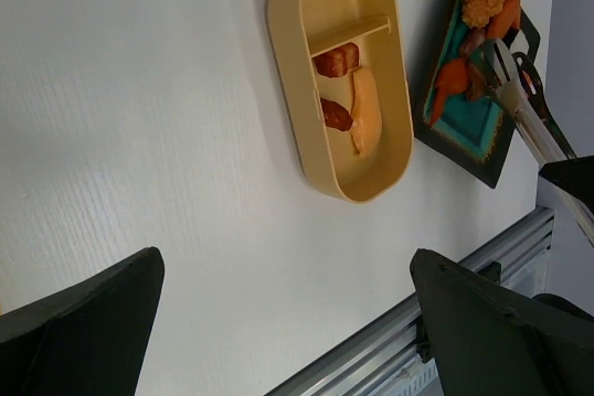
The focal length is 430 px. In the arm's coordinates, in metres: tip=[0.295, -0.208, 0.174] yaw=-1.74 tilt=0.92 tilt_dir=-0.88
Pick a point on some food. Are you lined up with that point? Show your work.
Food: pixel (333, 63)
Going straight down, the gripper lands at: (124, 188)
Offset right in the picture ~ 0.157 m
Offset up in the picture ~ 0.086 m
Picture right, in the arm's axes = (cos(yaw), sin(yaw)) = (cos(-1.74), sin(-1.74)) = (-0.168, -0.986)
Picture up, in the arm's axes = (-sin(yaw), cos(yaw)) = (0.986, -0.168)
Move = offset right * picture right + offset up * picture up = 0.157 * (-0.168, -0.986) + 0.086 * (0.986, -0.168) = (0.058, -0.169) m
New position = tip + move = (0.295, -0.208) + (0.058, -0.169) = (0.353, -0.377) m
Length of the move = sqrt(0.058**2 + (-0.169)**2) = 0.179 m
Lined up (within 0.02 m)? 0.179 >= 0.02, so no
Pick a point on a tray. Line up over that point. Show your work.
Tray: pixel (331, 0)
Going straight down, the gripper lands at: (124, 188)
Offset right in the picture ~ 0.169 m
Offset up in the picture ~ 0.135 m
Picture right, in the arm's axes = (cos(yaw), sin(yaw)) = (cos(-1.74), sin(-1.74)) = (-0.168, -0.986)
Picture up, in the arm's axes = (-sin(yaw), cos(yaw)) = (0.986, -0.168)
Move = offset right * picture right + offset up * picture up = 0.169 * (-0.168, -0.986) + 0.135 * (0.986, -0.168) = (0.105, -0.189) m
New position = tip + move = (0.295, -0.208) + (0.105, -0.189) = (0.400, -0.397) m
Length of the move = sqrt(0.105**2 + (-0.189)**2) = 0.216 m
Lined up to begin with (within 0.02 m)? 0.216 >= 0.02, so no
